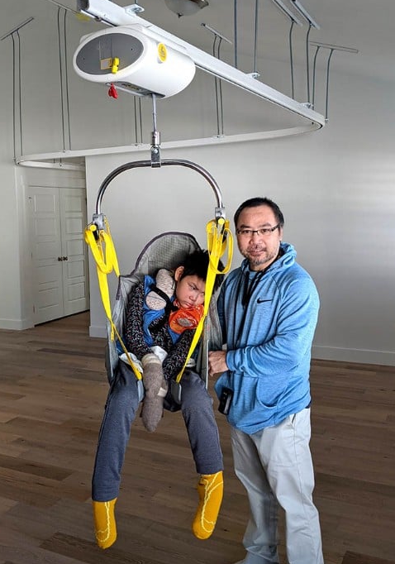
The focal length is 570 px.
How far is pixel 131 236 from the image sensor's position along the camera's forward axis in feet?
23.6

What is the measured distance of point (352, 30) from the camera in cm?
372

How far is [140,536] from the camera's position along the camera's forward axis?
290cm

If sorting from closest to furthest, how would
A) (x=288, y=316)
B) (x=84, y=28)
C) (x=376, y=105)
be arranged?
(x=288, y=316)
(x=376, y=105)
(x=84, y=28)

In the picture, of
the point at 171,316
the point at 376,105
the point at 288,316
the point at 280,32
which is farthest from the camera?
the point at 376,105

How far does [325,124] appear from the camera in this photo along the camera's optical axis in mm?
6004

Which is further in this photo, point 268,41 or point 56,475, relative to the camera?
point 268,41

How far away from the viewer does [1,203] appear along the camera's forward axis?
800cm

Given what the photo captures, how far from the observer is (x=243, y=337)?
221 centimetres

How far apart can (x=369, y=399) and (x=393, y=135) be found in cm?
268

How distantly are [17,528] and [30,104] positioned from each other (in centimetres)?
614

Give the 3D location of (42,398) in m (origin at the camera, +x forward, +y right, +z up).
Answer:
(5.07, -1.38, -1.03)

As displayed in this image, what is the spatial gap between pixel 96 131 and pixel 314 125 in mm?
3342

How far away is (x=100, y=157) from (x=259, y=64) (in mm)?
2327

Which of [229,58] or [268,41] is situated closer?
[268,41]

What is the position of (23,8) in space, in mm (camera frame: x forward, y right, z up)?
(6610, -2019, 3170)

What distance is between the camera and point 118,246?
7.29 m

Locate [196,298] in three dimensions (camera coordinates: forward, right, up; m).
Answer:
(2.42, -0.01, -0.07)

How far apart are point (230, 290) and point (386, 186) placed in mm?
4054

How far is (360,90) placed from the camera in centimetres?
581

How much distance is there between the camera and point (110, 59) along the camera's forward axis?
1.83 metres

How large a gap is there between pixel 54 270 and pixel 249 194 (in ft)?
11.9

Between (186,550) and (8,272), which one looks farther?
(8,272)
